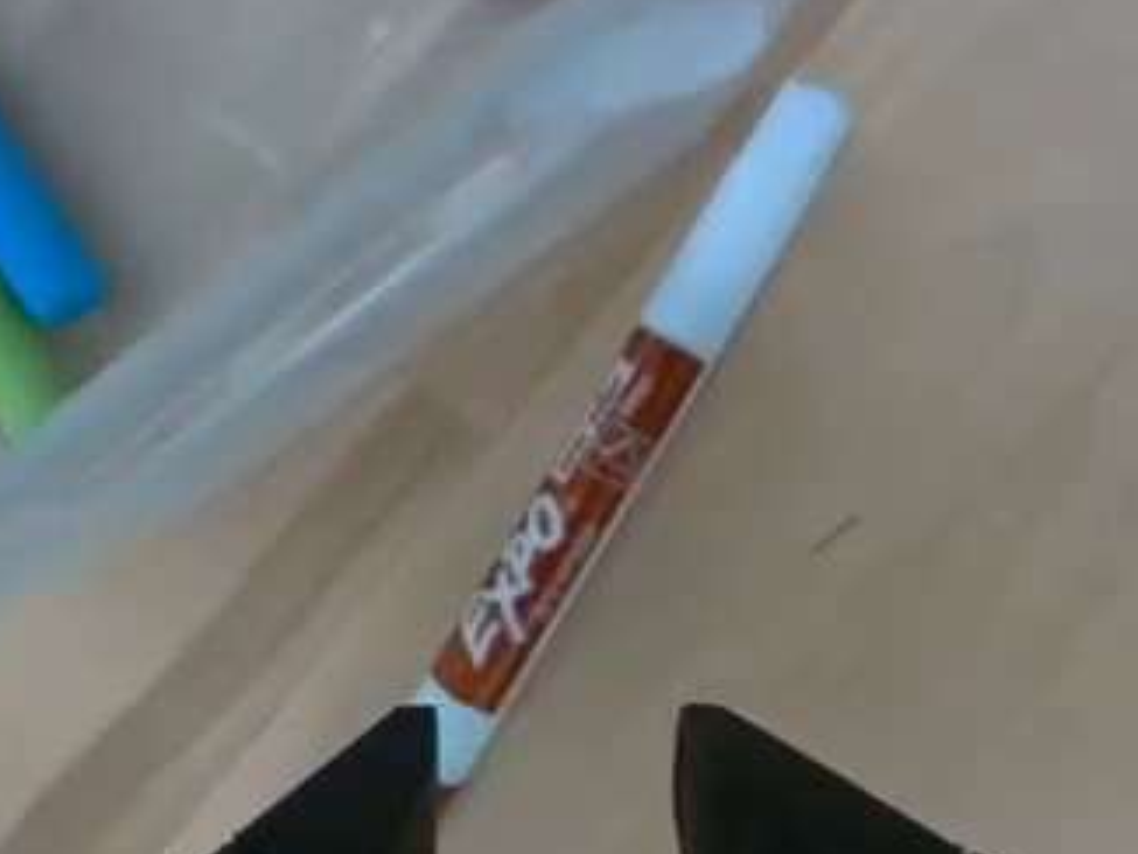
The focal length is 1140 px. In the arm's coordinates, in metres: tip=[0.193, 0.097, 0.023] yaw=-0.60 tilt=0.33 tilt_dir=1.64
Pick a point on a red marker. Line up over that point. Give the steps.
Red marker: at (600, 502)
Where the gripper would land: (565, 692)
Offset right in the image ≈ 0.005 m
Offset up in the image ≈ 0.024 m
Image right, in the arm's axes = (cos(yaw), sin(yaw)) = (cos(-0.60), sin(-0.60)) = (0.825, -0.565)
Image up, in the arm's axes = (-sin(yaw), cos(yaw)) = (0.565, 0.825)
Move = offset right * image right + offset up * image up = 0.005 * (0.825, -0.565) + 0.024 * (0.565, 0.825) = (0.018, 0.017) m
Goal = tip + move = (0.193, 0.097) + (0.018, 0.017) = (0.211, 0.114) m
Length of the move = sqrt(0.018^2 + 0.017^2) = 0.025 m
Already lined up (within 0.02 m)? 0.025 >= 0.02, so no
